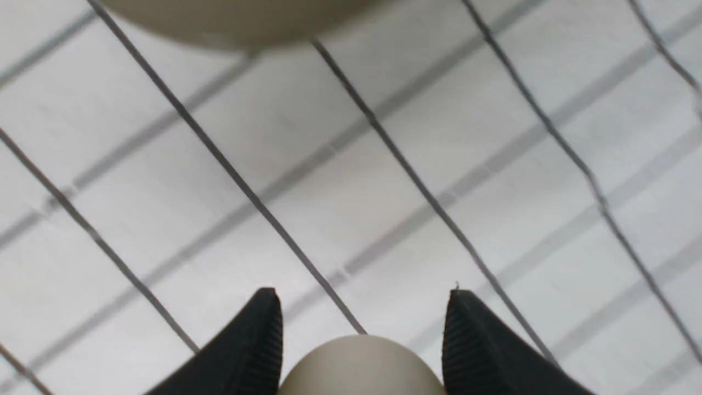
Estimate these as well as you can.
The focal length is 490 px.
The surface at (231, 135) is 0.0 centimetres above the work surface.
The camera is 29.8 centimetres above the work surface.
